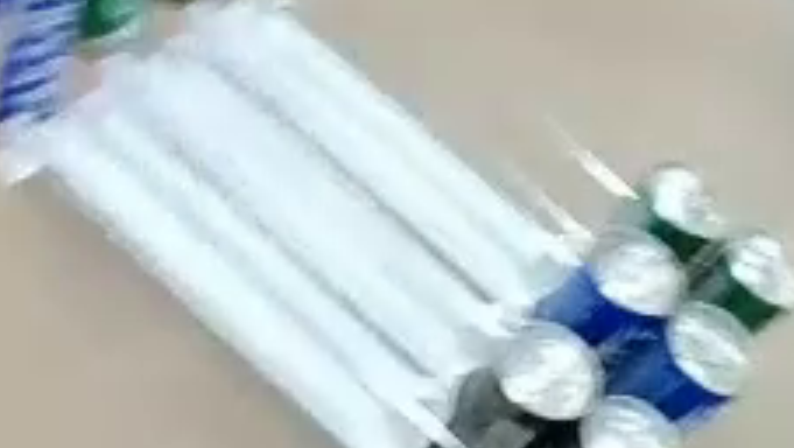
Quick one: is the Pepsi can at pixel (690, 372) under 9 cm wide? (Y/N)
Y
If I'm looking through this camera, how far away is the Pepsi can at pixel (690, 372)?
The Pepsi can at pixel (690, 372) is at a depth of 60.8 cm.
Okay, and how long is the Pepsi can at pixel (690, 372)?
At full length, the Pepsi can at pixel (690, 372) measures close to 6.1 cm.
